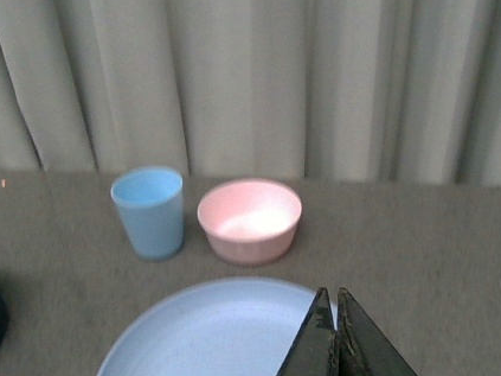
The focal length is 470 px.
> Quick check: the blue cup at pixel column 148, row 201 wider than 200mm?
No.
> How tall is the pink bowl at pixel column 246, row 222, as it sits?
It's 44mm tall.
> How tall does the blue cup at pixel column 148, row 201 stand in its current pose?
It stands 83mm high.
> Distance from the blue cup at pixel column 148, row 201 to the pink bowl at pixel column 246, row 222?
122mm or so.
